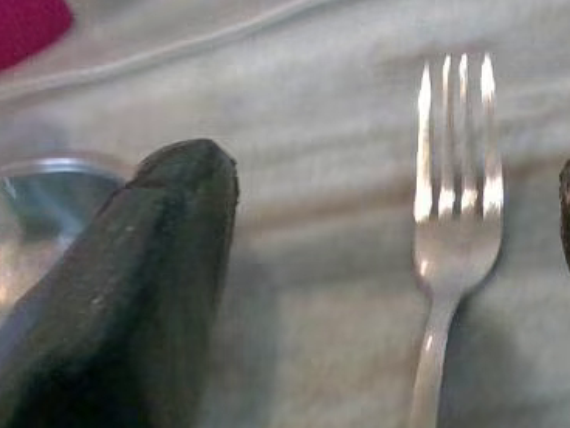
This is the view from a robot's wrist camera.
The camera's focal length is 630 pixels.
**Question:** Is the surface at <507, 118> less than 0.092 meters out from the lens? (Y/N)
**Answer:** N

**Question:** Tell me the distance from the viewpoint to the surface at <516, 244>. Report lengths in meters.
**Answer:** 0.144 meters

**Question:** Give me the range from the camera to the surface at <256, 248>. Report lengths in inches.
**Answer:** 7.1 inches

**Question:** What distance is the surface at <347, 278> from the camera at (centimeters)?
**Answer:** 15.9 centimeters

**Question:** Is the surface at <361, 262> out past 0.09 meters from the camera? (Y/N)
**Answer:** Y

